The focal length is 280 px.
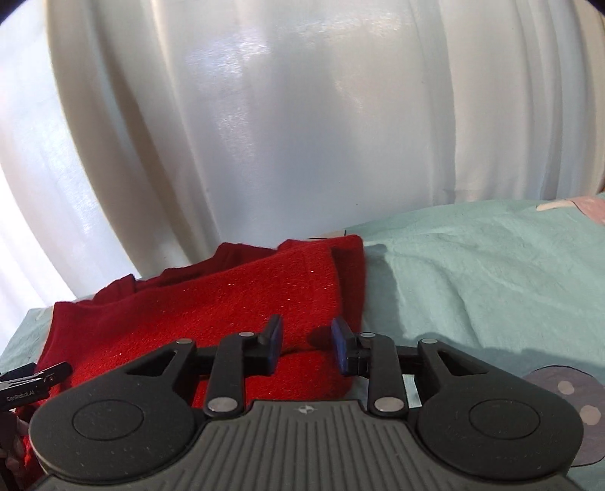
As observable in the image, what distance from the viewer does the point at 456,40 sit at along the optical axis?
0.228 meters

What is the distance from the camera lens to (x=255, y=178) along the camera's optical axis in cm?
34.6

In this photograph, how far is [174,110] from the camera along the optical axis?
284 mm

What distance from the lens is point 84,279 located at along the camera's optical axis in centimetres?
41.4

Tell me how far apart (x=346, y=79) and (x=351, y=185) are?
0.138 metres

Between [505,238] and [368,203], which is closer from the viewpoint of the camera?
[505,238]

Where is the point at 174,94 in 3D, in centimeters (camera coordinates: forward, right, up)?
(27.1, -16.6, 19.9)

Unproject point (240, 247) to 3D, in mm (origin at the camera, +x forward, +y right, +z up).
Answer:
(338, -85, 12)

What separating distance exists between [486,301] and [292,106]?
0.288 m

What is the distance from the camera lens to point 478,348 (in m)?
0.168

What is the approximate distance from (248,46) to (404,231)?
11.32 inches

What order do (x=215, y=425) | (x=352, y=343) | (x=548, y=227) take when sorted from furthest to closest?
1. (x=548, y=227)
2. (x=352, y=343)
3. (x=215, y=425)

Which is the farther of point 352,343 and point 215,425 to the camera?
point 352,343

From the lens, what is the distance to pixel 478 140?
0.306 meters

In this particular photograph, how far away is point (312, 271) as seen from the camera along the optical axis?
23.3cm

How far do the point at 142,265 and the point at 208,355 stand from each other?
0.390 metres

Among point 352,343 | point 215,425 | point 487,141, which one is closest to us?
point 215,425

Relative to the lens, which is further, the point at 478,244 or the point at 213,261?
the point at 213,261

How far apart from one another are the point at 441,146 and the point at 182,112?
1.098 feet

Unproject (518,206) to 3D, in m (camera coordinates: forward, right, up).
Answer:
(0.303, 0.289, 0.070)

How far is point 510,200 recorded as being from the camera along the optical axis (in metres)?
0.323

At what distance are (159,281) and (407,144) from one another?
0.361 meters

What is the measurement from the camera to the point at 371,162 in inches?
13.28
